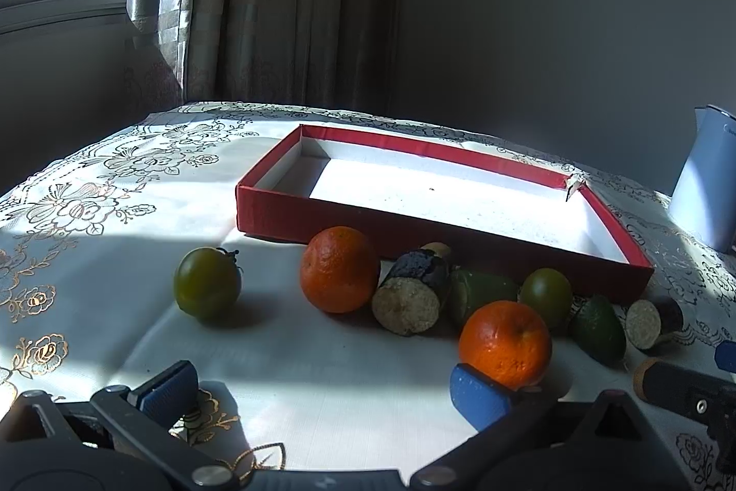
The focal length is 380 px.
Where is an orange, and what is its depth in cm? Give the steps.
Pixel: (339, 270)
Edge pixels: (339, 226), (339, 314)
Size in the image = 314 - 226 = 88 px
Actual size ≈ 4.3 cm
Depth = focal length · actual size / size in the image = 380 · 4.3 / 88 = 18.6 cm
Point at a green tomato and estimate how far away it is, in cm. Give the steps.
Pixel: (207, 284)
Edge pixels: (207, 247), (207, 321)
Size in the image = 321 - 247 = 74 px
Actual size ≈ 3.6 cm
Depth = focal length · actual size / size in the image = 380 · 3.6 / 74 = 18.5 cm
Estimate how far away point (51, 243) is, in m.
0.224
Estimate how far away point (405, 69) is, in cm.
117.9
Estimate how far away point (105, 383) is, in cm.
14.2
